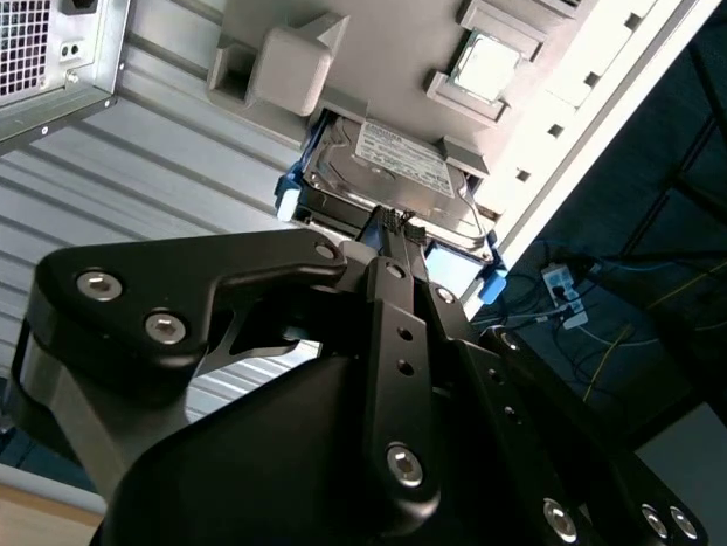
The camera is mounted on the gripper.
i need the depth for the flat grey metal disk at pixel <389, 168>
10.1 inches

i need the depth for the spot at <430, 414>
3.0 inches

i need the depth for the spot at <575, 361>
59.7 inches

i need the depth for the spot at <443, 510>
2.7 inches

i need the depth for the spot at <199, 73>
13.0 inches

